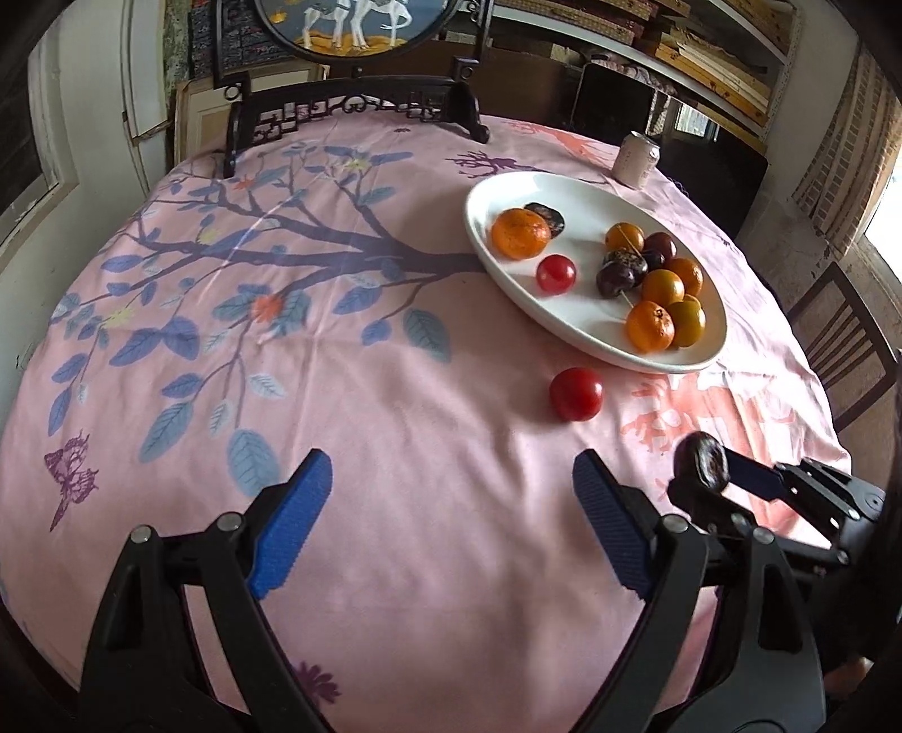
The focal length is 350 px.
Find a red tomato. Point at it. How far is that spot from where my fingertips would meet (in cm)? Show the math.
Where the fingertips would meet: at (450, 448), depth ≈ 13.1 cm
Red tomato: at (578, 393), depth ≈ 17.7 cm
Ahead = object depth - fingertip depth = 17.7 - 13.1 = 4.6 cm
Right of the fingertips ≈ 6.9 cm
Down from the fingertips ≈ -1.6 cm
Distance = sqrt(ahead^2 + right^2 + down^2) = sqrt(4.6^2 + 6.9^2 + (-1.6)^2) = 8.4 cm
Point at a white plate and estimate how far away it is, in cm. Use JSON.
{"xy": [580, 316], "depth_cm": 23.8}
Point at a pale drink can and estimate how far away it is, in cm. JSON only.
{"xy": [640, 154], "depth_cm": 41.2}
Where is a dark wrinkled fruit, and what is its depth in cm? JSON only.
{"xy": [615, 278], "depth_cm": 24.0}
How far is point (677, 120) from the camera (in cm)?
171.9
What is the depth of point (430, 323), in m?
0.22
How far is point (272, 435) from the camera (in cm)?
15.9
